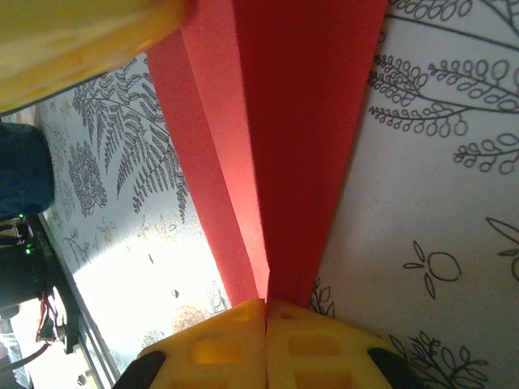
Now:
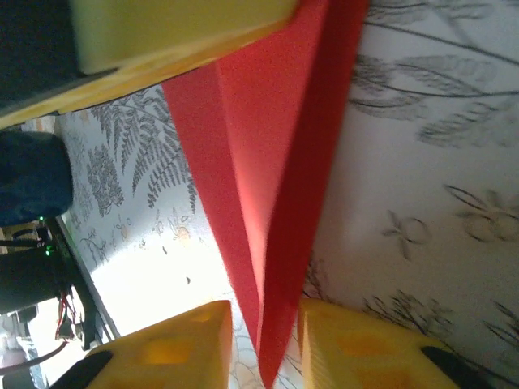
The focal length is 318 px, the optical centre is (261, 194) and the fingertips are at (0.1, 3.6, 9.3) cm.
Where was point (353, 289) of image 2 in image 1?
[364, 323]
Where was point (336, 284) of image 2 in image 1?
[344, 314]
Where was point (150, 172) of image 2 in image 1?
[135, 174]
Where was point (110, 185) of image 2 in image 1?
[93, 185]
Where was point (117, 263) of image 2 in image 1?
[101, 267]
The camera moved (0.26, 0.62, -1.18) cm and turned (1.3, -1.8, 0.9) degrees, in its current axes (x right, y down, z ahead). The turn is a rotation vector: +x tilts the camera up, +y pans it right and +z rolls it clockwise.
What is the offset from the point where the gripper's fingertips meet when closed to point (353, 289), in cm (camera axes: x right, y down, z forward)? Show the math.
Match in image 1: (364, 323)
Lens distortion: small
Corrected for the turn = (364, 323) rotated by (-1.3, 1.8, -0.9) degrees = (378, 331)
Parallax in y = 331 - 289 = 42 px
Pixels from centre = 331 - 194 = 137 px
Depth = (focal length * move down - pixels from centre * move ahead) / parallax = (318 * 0.62 - 137 * (-1.18)) / 42 = (197.16 - (-161.66)) / 42 = 358.82 / 42 = 8.5 cm
Right of the camera = (x - centre x) * depth / focal length = (353 - 261) * 8.5 / 318 = 2.5 cm
Down from the camera = (y - centre y) * depth / focal length = (289 - 194) * 8.5 / 318 = 2.5 cm
From the fingertips = (right, down, depth) - fingertips = (2.5, 2.5, 8.5) - (0.1, 3.6, 9.3) = (2.4, -1.1, -0.8) cm
Would the fingertips close on that exact spot? maybe
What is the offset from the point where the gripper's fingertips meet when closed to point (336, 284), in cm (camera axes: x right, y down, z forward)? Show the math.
Match in image 1: (344, 314)
Lens distortion: small
Corrected for the turn = (344, 314) rotated by (-1.3, 1.8, -0.9) degrees = (358, 322)
Parallax in y = 322 - 284 = 38 px
Pixels from centre = 322 - 194 = 128 px
Depth = (focal length * move down - pixels from centre * move ahead) / parallax = (318 * 0.62 - 128 * (-1.18)) / 38 = (197.16 - (-151.04)) / 38 = 348.2 / 38 = 9.2 cm
Right of the camera = (x - centre x) * depth / focal length = (336 - 261) * 9.2 / 318 = 2.2 cm
Down from the camera = (y - centre y) * depth / focal length = (284 - 194) * 9.2 / 318 = 2.6 cm
From the fingertips = (right, down, depth) - fingertips = (2.2, 2.6, 9.2) - (0.1, 3.6, 9.3) = (2.1, -1.0, -0.1) cm
Would the fingertips close on that exact spot? maybe
